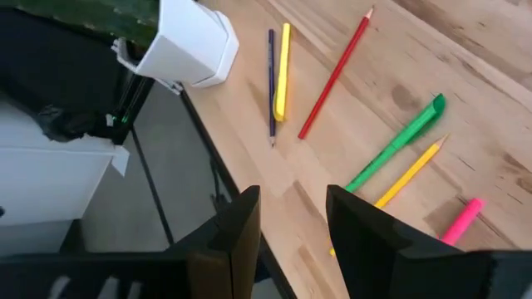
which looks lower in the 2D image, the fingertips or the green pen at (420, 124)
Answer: The fingertips
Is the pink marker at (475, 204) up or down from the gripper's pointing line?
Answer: Down
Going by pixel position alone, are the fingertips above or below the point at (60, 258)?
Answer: Above
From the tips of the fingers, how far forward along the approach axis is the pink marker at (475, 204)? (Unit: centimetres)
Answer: 10.2 centimetres
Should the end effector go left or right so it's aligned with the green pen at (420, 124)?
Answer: Right
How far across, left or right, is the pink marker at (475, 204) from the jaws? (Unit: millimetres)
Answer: Right: 164 millimetres
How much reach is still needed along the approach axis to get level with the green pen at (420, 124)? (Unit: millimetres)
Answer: 152 millimetres
